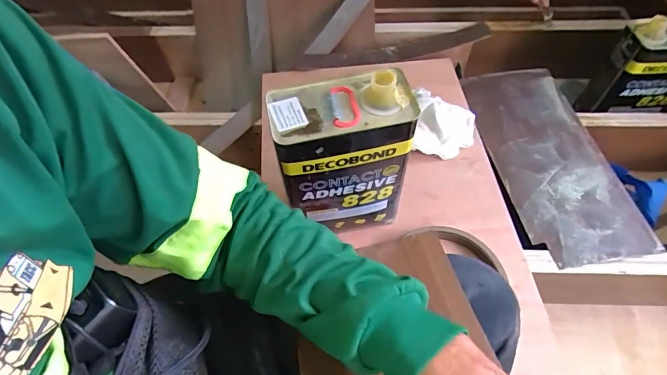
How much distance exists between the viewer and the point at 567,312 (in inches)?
27.65

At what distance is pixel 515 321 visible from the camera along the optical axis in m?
0.40

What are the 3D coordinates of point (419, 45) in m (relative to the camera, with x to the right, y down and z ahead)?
(0.193, -0.320, 0.891)

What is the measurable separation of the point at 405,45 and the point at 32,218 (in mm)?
828

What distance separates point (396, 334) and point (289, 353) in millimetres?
170

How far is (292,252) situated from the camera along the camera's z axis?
1.012 ft

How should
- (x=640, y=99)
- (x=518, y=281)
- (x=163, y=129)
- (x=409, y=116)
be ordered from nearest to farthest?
(x=163, y=129), (x=409, y=116), (x=518, y=281), (x=640, y=99)

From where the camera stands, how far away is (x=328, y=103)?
443 mm

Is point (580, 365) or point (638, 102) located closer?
point (580, 365)

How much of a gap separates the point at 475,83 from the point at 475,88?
0.46 inches

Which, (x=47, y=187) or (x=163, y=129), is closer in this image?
(x=47, y=187)

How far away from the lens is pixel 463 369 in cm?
23.7

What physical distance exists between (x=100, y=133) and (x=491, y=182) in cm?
57.9

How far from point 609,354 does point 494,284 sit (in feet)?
1.46

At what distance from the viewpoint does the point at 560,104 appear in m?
0.76

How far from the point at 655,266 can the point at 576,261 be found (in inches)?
4.35

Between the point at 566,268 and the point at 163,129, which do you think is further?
the point at 566,268

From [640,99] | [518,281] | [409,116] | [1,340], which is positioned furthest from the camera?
[640,99]

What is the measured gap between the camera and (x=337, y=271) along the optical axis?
29.6cm

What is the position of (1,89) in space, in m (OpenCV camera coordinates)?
(-0.163, -0.048, 0.192)

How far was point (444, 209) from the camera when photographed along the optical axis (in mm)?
647

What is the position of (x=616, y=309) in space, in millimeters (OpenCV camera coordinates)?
(508, 220, 704)

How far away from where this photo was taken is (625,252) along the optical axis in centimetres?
59.4
